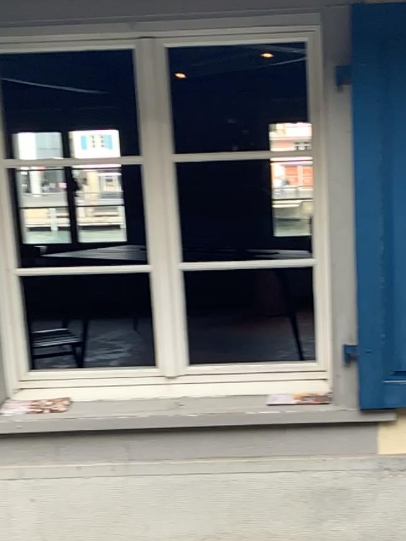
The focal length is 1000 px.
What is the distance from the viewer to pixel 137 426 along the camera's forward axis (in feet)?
11.0

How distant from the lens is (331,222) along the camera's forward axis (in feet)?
10.4

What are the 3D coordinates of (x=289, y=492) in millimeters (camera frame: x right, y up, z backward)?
(283, -737, -3283)

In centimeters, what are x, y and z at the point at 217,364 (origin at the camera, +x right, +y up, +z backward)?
(5, -33, -354)

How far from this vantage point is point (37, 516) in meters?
3.38

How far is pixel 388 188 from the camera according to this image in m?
3.14

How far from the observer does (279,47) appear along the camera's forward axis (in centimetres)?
331

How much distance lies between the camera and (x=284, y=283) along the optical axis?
351cm

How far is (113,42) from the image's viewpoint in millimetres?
3387

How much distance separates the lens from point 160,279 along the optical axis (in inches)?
139

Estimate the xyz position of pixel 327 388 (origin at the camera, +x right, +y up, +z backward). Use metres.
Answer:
(0.41, -0.39, -3.31)

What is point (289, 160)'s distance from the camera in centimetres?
343
